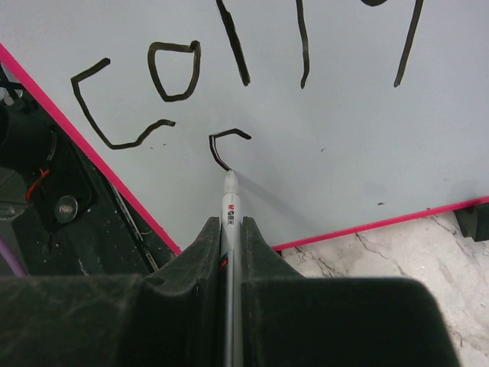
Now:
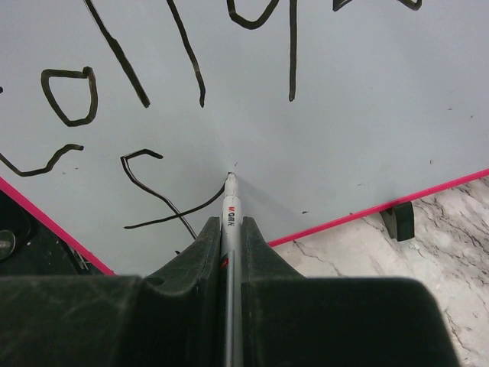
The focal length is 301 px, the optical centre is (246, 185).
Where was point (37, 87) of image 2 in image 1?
[143, 60]
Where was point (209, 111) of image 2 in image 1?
[307, 93]
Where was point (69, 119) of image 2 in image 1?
[167, 94]
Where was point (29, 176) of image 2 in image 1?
[119, 149]
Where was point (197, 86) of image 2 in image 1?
[302, 65]
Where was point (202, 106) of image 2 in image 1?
[302, 87]
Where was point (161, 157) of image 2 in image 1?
[249, 137]
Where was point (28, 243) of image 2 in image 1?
[88, 210]
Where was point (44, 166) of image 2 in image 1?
[134, 140]
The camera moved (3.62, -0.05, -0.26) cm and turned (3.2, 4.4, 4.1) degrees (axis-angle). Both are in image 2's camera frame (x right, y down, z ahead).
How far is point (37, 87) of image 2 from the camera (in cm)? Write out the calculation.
Match in image 1: (143, 60)
Lens distortion: small
Corrected for the turn = (143, 60) rotated by (-3.2, -4.4, -4.1) degrees = (111, 84)
Parallax in x = 111 - 37 = 74 px
Pixels from centre = 111 - 246 = -135 px
Depth = (focal length * move right - pixels from centre * move ahead) / parallax = (301 * 3.62 - (-135) * (-0.26)) / 74 = (1089.62 - 35.1) / 74 = 1054.52 / 74 = 14.3 cm
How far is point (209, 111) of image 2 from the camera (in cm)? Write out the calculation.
Match in image 1: (307, 93)
Lens distortion: small
Corrected for the turn = (307, 93) rotated by (-3.2, -4.4, -4.1) degrees = (277, 109)
Parallax in x = 277 - 209 = 68 px
Pixels from centre = 277 - 246 = 31 px
Depth = (focal length * move right - pixels from centre * move ahead) / parallax = (301 * 3.62 - 31 * (-0.26)) / 68 = (1089.62 - (-8.06)) / 68 = 1097.68 / 68 = 16.1 cm
